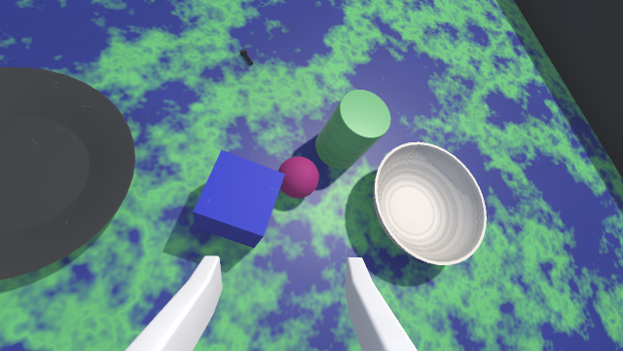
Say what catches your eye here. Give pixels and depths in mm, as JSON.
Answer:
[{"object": "bowl", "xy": [429, 204], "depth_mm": 393}, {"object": "bolt", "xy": [246, 57], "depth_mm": 392}, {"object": "plate", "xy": [56, 167], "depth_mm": 293}, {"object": "cylinder", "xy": [352, 129], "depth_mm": 307}, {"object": "block", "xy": [238, 199], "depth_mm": 273}, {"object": "ball", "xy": [299, 176], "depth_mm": 316}]

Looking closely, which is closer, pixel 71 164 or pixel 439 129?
pixel 71 164

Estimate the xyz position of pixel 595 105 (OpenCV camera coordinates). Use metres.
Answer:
(0.461, -0.113, 0.534)

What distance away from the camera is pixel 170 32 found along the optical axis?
0.38 metres

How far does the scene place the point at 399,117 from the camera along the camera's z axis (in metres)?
0.43

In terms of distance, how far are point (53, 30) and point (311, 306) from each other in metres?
0.39

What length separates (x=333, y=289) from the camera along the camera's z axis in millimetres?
328

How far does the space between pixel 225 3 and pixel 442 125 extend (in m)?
0.33

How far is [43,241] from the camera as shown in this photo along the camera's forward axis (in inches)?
10.38

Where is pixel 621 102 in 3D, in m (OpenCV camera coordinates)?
(0.474, -0.111, 0.503)

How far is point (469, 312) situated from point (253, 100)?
1.107 ft

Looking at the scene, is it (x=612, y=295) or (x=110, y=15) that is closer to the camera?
(x=110, y=15)

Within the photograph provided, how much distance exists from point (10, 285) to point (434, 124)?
47.2cm

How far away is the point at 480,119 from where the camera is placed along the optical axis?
1.563 feet

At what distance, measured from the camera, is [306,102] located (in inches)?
15.73

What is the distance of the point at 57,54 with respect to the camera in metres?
0.33

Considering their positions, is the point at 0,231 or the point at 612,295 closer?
the point at 0,231

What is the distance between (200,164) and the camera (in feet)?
1.10
